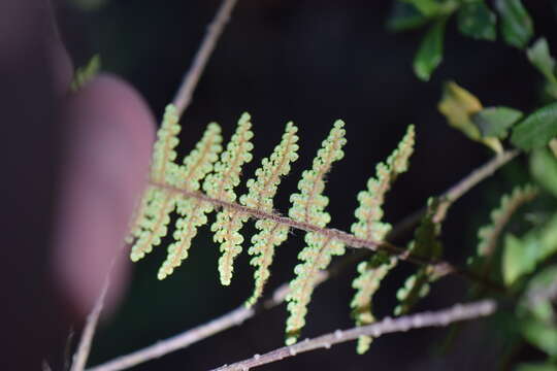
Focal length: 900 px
the surface at <319, 228> observed depth: 14 centimetres.
the thin twig seen at <456, 191>-the surface at <505, 78> closer to camera: The thin twig seen at <456, 191>.
viewer distance to the fern rachis: 14 centimetres.
the surface at <364, 242> range from camera: 15 centimetres.
straight-line distance the fern rachis seen at <260, 207> to the thin twig seen at <456, 191>: 4 centimetres.
distance from camera to the surface at <472, 28>: 16 centimetres.
